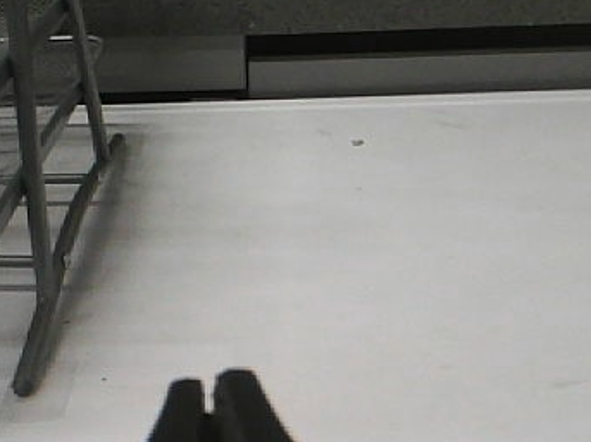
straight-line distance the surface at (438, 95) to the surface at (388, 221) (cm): 21
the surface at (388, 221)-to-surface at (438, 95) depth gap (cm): 18
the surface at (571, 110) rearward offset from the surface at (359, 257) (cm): 18
